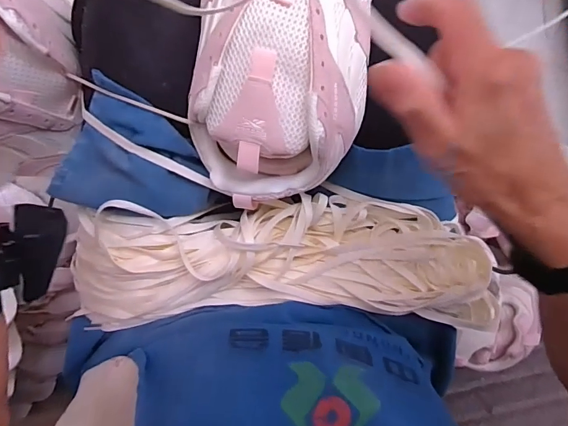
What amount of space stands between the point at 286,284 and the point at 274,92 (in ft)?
0.553

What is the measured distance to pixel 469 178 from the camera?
216mm

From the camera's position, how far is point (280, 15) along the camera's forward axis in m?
0.275

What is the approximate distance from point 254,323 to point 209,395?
73 mm

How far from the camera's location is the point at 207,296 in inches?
14.97

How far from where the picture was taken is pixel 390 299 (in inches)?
14.26

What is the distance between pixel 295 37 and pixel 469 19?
0.113 metres

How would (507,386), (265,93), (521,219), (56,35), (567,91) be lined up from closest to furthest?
(521,219)
(265,93)
(56,35)
(507,386)
(567,91)

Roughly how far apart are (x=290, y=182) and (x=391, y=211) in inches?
3.90

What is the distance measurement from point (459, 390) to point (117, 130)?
2.350ft

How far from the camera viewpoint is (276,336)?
0.320 metres

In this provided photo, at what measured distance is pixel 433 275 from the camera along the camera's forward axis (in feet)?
1.192

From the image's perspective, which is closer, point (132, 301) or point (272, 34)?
point (272, 34)

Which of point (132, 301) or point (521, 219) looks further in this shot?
point (132, 301)

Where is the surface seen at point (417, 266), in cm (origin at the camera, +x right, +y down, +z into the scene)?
(11.7, 4.7, 36.2)

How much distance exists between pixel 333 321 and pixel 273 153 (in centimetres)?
17.3

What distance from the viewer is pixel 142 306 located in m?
0.373

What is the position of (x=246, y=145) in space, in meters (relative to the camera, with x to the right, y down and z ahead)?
(-0.027, -0.048, 0.295)

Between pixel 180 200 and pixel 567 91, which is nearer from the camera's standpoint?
pixel 180 200

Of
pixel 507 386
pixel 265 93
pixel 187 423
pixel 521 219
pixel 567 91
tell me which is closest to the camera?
pixel 521 219

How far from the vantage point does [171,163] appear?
337mm

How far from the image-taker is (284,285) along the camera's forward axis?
365 mm

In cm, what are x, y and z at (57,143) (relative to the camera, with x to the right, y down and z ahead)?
(-21.7, -6.7, 40.0)
